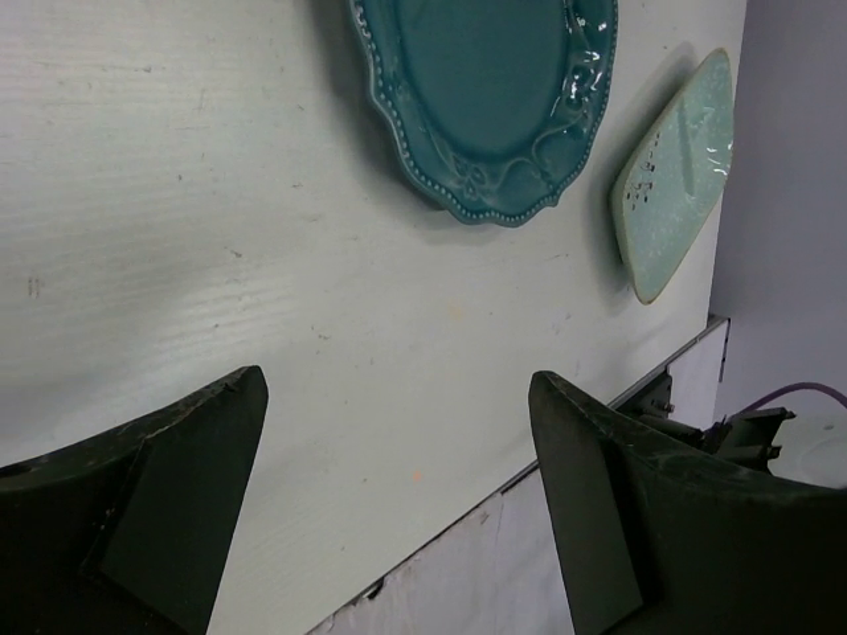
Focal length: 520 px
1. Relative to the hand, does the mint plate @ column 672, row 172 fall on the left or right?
right
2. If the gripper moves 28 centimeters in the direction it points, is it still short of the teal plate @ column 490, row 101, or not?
nope
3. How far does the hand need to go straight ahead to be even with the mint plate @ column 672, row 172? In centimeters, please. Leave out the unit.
30.7
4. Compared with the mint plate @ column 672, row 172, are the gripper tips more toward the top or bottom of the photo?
bottom
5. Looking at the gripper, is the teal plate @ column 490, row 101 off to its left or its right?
right
